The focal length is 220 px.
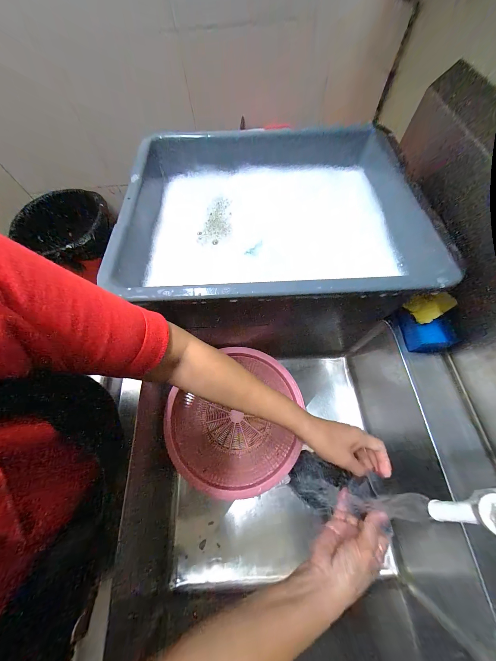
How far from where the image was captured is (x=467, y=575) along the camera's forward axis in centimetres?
43.3

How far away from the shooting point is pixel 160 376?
0.292 meters

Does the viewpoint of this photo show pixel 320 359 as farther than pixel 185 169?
Yes

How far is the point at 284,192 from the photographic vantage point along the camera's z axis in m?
0.555

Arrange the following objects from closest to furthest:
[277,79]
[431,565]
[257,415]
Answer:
[257,415], [431,565], [277,79]

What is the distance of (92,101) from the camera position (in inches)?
10.60

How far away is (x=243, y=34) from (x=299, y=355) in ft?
2.189

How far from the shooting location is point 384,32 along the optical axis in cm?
55.7

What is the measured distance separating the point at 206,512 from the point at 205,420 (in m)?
0.213

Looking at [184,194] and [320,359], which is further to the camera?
[320,359]

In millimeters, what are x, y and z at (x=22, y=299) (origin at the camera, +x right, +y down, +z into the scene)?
(-148, -20, 145)

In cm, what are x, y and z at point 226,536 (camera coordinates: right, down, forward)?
(-5.0, 48.7, 52.4)

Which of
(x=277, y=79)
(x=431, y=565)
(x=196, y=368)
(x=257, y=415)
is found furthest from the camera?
(x=277, y=79)

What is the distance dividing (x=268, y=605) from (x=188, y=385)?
270 millimetres

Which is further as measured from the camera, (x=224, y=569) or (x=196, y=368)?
(x=224, y=569)

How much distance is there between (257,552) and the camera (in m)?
0.496

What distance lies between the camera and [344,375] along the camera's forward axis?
0.664 m

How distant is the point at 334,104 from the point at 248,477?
4.058 feet

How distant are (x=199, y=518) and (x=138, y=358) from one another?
538 mm

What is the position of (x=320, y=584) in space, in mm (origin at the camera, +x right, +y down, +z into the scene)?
(90, 314, 273)

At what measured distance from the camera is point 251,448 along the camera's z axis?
0.588m

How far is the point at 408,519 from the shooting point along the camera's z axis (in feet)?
1.756

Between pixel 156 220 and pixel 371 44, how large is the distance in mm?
750
